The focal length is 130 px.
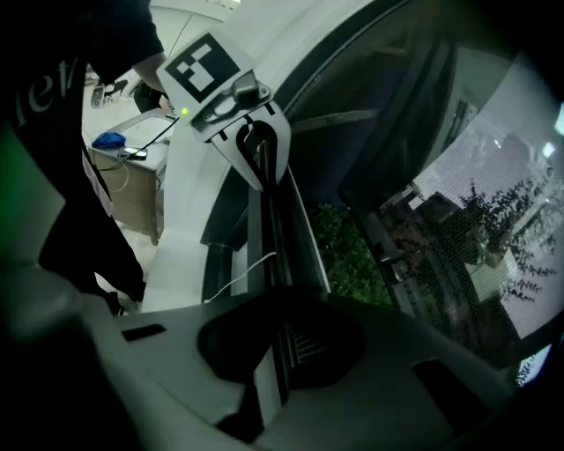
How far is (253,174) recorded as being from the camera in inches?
6.72

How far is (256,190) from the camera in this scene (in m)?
0.19

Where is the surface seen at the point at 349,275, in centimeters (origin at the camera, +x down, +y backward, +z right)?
(23.3, -51.6, 28.9)

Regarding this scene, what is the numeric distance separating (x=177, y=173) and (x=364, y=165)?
2.354ft

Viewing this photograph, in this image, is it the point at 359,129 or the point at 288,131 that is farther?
the point at 359,129

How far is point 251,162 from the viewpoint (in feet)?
0.55

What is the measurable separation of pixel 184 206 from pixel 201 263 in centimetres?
33.0

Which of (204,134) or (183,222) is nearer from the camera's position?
(204,134)

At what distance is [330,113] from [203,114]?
1.086 feet

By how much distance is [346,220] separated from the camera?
629 millimetres

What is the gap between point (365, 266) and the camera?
53.9 cm

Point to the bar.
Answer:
(269, 256)

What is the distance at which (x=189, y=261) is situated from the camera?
64.1cm

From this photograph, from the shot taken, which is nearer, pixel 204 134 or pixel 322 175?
pixel 204 134

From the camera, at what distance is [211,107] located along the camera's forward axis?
105mm

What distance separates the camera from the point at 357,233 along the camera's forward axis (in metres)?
0.61

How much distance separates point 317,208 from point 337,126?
1.211ft

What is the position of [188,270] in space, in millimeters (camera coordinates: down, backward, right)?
(271, -614, -517)
